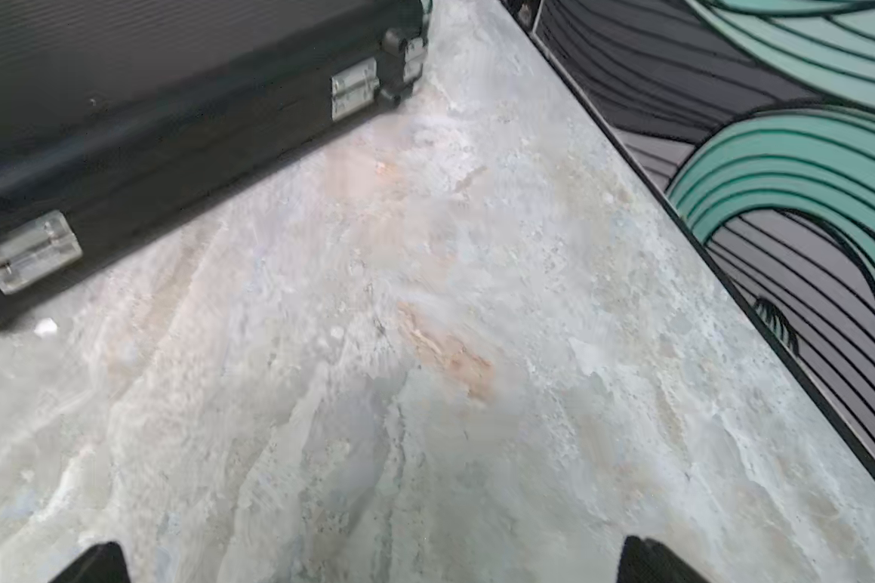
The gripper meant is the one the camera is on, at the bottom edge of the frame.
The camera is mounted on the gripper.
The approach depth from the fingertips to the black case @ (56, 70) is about 17.3cm.
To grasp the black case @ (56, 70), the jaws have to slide left.
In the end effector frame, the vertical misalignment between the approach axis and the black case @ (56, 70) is 6.6cm up.
